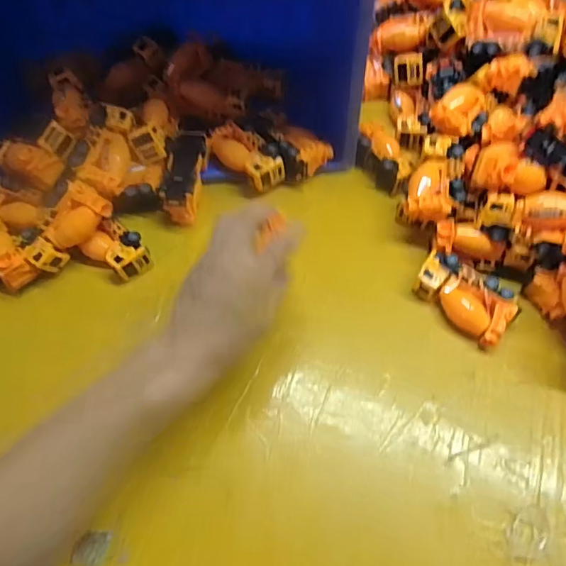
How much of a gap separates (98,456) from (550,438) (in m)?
0.39

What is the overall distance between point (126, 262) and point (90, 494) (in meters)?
0.25

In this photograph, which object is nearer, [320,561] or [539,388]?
[320,561]

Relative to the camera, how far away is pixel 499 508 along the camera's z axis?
40.8 cm

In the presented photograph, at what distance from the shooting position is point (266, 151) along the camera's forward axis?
0.57 m

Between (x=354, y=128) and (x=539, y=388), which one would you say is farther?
(x=354, y=128)

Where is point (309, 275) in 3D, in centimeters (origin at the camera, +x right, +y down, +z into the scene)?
(3.0, -0.8, 54.1)

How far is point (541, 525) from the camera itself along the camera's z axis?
1.311ft

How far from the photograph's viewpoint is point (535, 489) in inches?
16.30

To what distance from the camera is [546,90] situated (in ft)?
1.79

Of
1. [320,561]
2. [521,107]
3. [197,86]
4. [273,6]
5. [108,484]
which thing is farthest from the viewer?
[273,6]

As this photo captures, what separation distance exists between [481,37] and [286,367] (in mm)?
450

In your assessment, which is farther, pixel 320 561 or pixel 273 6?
pixel 273 6

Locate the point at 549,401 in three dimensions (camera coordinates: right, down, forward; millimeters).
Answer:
(253, 113, 453)

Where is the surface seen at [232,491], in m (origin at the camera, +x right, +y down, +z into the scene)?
(-0.045, 0.186, 0.425)

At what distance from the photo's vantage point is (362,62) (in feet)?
1.60

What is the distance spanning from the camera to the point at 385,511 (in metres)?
0.41

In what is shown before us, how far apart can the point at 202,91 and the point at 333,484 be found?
1.610ft

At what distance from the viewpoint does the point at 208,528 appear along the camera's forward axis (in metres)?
0.41

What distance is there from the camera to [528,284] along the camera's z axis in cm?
50.6

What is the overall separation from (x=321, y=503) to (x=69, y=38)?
0.72 m

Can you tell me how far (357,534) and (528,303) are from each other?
0.972 feet

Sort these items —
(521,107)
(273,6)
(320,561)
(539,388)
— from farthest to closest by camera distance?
(273,6)
(521,107)
(539,388)
(320,561)
